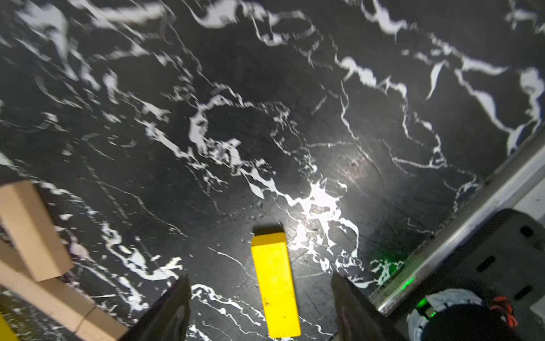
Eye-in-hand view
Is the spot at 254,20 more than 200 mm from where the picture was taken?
No.
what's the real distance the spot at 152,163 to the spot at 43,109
103 mm.
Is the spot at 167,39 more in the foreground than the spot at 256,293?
Yes.
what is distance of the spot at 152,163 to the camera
168 mm.
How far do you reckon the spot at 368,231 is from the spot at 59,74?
288 mm.
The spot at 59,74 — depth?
158 mm.
